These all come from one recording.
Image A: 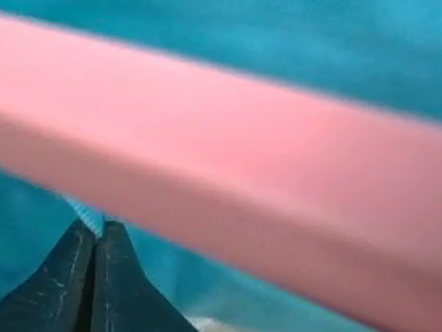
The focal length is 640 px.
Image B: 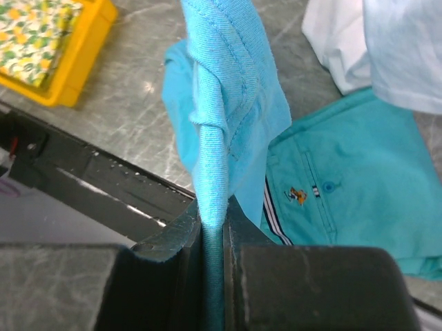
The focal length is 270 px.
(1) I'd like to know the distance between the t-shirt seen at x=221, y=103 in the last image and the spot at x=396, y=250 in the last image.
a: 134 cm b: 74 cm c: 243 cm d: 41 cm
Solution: d
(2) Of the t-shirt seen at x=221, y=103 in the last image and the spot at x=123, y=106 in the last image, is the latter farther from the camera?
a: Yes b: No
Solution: a
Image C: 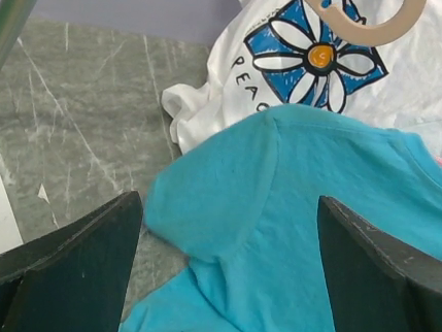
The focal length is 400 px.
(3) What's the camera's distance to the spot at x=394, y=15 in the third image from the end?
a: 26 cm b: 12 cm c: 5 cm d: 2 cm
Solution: b
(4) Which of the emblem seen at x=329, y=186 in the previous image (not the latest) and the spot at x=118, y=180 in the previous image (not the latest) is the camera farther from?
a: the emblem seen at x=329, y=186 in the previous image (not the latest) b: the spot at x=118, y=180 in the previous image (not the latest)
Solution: b
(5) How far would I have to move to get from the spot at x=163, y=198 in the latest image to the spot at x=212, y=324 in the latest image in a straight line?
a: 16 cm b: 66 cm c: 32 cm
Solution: a
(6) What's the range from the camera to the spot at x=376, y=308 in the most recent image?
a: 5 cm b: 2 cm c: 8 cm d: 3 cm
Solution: c
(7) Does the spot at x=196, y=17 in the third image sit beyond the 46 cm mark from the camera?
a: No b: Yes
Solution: b
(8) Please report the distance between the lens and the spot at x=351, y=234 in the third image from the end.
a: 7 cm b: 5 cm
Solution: a
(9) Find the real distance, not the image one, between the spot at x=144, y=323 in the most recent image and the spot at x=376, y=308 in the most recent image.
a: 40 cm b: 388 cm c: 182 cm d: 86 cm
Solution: a
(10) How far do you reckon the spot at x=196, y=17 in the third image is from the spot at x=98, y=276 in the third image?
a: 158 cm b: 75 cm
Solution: b
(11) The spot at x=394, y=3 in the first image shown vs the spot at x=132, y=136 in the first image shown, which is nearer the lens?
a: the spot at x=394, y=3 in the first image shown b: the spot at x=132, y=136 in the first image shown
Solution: b
